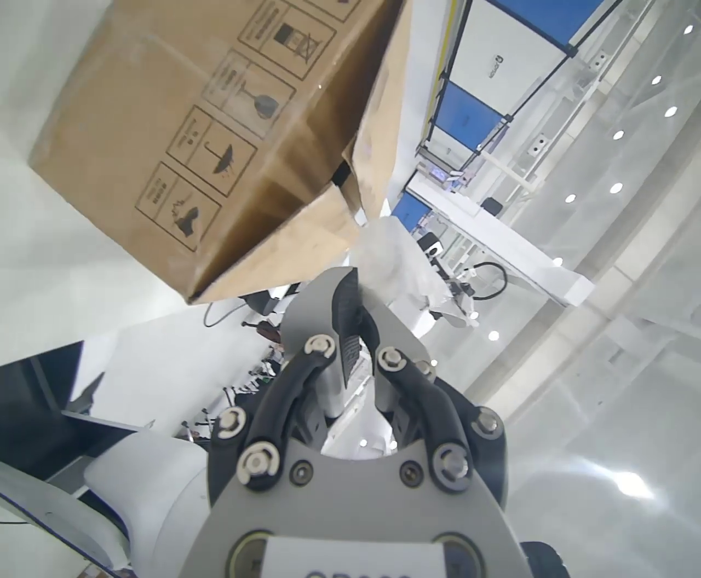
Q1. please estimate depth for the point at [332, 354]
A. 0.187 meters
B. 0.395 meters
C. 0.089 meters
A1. C

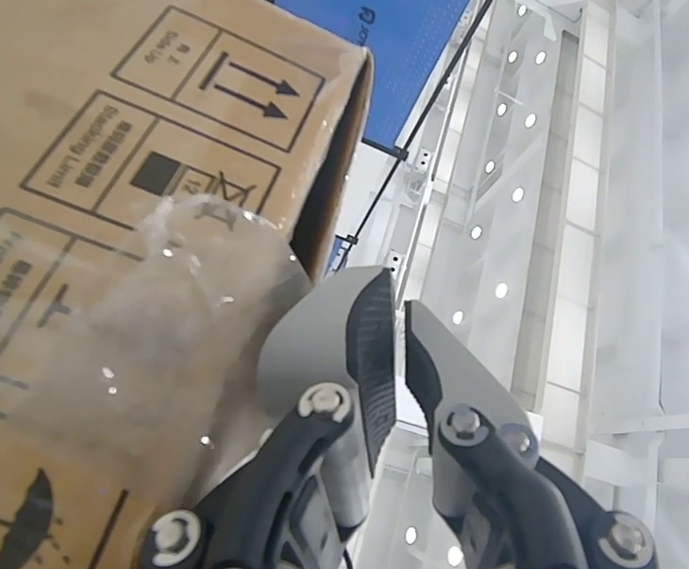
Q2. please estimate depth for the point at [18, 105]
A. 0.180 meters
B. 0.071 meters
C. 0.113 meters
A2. C

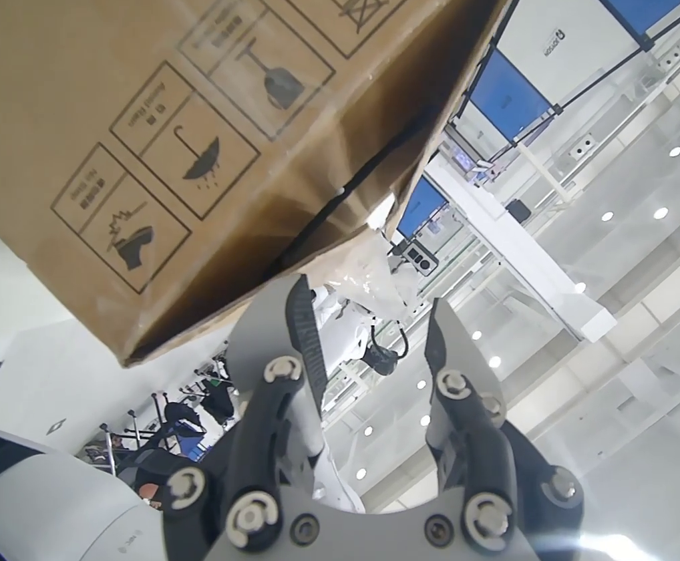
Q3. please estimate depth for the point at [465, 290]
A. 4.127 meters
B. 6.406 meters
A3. B

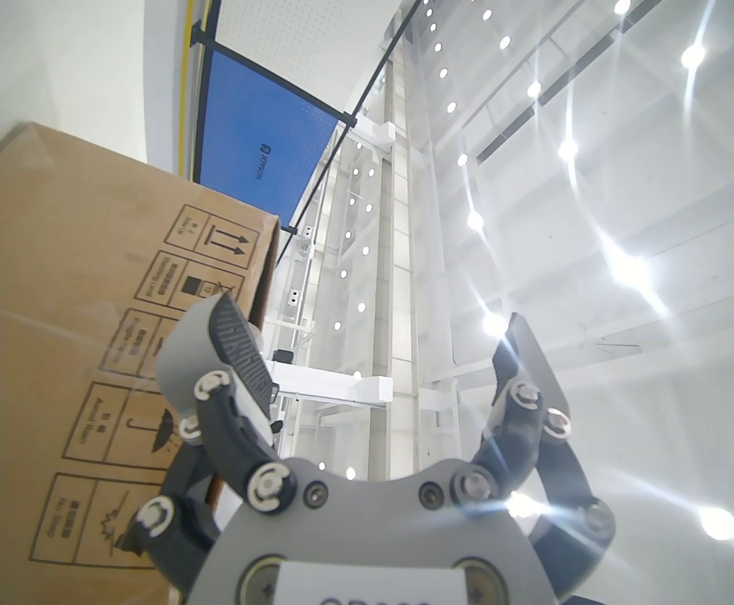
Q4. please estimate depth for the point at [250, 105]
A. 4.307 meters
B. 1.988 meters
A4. B

